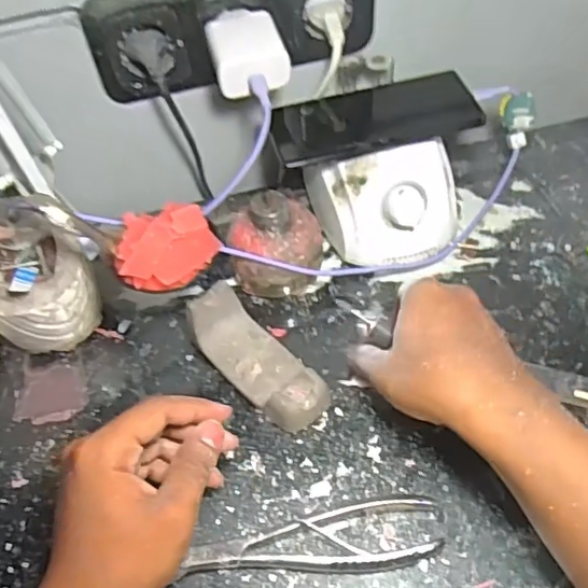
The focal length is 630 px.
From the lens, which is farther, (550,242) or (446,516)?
(550,242)

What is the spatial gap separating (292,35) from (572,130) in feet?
0.958

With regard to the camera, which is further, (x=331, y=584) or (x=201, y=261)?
(x=201, y=261)

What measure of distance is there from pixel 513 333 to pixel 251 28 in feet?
0.980

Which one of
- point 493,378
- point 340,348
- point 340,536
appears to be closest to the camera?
point 493,378

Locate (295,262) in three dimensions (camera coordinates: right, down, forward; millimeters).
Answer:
(2, -22, 501)

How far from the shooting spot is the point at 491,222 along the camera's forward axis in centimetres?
56.5

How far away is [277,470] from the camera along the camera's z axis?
16.80 inches

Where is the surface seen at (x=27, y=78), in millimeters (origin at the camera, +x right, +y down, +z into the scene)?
(-206, -162, 537)

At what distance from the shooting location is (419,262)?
535mm

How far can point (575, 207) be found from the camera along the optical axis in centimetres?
57.0

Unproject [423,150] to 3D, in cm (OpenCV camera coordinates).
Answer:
(10.2, -10.8, 51.4)

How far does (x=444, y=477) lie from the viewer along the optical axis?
1.364ft

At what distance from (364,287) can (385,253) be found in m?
0.035

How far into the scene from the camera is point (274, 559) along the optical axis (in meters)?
0.377

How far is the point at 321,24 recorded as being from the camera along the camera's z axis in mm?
531

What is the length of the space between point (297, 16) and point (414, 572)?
423 mm

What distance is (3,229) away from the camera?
468 millimetres

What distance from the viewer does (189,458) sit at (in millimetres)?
347

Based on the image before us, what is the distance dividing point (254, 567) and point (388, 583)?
0.279 feet

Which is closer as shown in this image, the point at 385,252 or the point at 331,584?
the point at 331,584

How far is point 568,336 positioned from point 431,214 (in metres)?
0.142

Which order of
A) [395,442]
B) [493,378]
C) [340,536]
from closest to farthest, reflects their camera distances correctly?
1. [493,378]
2. [340,536]
3. [395,442]
